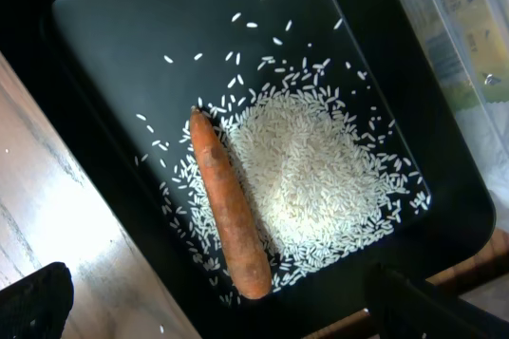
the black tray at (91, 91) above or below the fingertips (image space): Above
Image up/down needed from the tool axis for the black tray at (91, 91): Up
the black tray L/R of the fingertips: Left
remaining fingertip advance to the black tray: 13.6 centimeters
